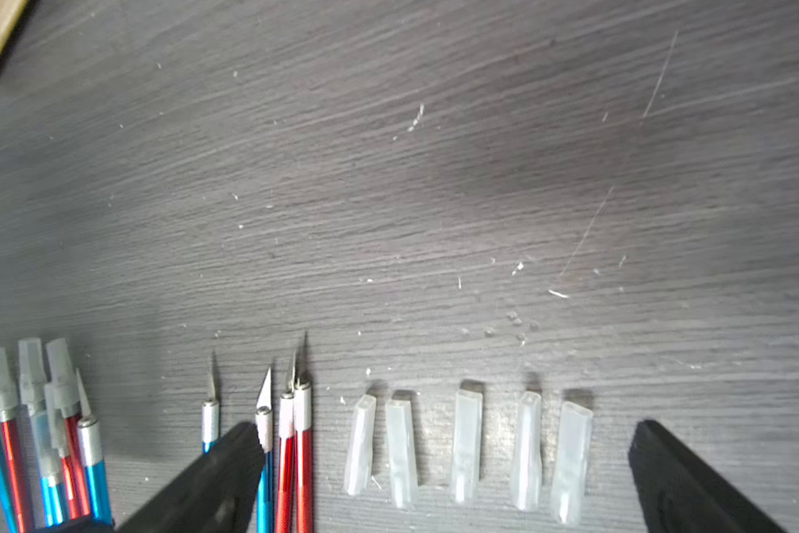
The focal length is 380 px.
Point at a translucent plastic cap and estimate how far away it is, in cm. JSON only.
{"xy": [577, 419], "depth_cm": 15.2}
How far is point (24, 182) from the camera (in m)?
0.26
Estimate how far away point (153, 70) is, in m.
0.21
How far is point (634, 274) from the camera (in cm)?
14.1
